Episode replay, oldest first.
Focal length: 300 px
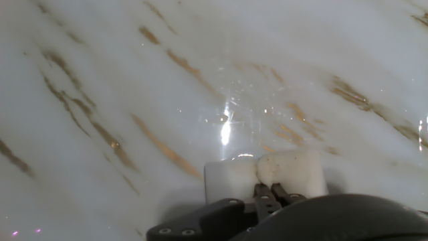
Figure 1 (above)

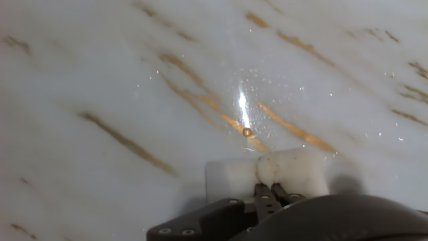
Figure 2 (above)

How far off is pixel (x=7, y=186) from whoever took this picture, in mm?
235 millimeters
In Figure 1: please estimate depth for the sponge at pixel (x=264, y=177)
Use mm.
183 millimeters
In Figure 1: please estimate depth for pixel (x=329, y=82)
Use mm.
244 millimeters
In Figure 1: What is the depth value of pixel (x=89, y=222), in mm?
221 millimeters
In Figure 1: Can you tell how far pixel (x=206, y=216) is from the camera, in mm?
118 millimeters
